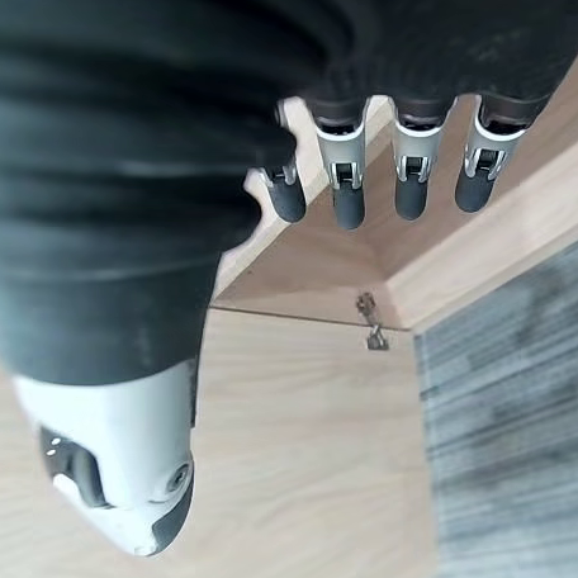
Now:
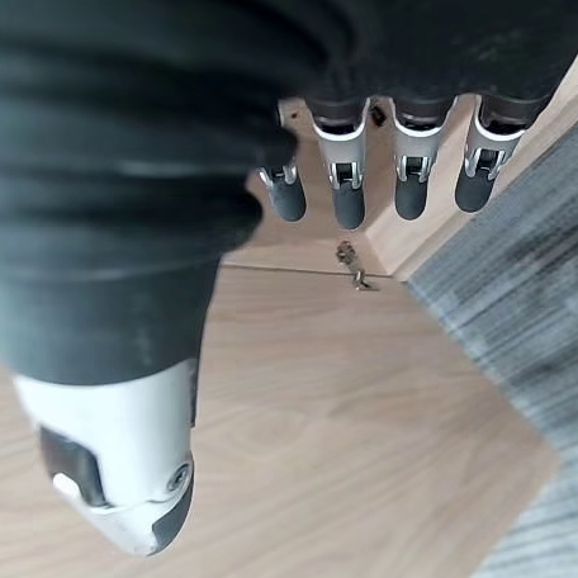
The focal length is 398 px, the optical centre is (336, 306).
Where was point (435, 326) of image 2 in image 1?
[442, 389]
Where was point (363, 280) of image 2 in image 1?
[378, 332]
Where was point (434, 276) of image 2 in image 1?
[449, 337]
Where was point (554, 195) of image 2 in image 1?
out of view
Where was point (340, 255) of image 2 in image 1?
[360, 305]
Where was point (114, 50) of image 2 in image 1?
on the gripper
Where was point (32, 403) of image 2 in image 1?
on the gripper
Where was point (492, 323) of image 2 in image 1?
[502, 397]
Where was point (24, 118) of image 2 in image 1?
on the gripper
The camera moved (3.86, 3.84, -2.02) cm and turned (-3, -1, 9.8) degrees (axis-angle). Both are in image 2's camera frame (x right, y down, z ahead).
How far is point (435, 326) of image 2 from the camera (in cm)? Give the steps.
Match in image 1: (442, 389)
Lens distortion: small
Without the rotation = (442, 389) rotated by (3, 1, -9.8) degrees = (459, 348)
Parallax in x = 459 - 435 = 24 px
Pixels from centre = 459 - 336 = 123 px
Depth = (focal length × move right - pixels from centre × move ahead) / parallax = (398 × 3.86 - 123 × (-2.02)) / 24 = (1536.28 - (-248.46)) / 24 = 1784.74 / 24 = 74.4 cm
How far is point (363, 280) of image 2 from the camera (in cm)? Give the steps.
Match in image 1: (378, 332)
Lens distortion: small
Without the rotation = (378, 332) rotated by (3, 1, -9.8) degrees = (387, 303)
Parallax in x = 387 - 363 = 24 px
Pixels from centre = 387 - 336 = 51 px
Depth = (focal length × move right - pixels from centre × move ahead) / parallax = (398 × 3.86 - 51 × (-2.02)) / 24 = (1536.28 - (-103.02)) / 24 = 1639.3 / 24 = 68.3 cm
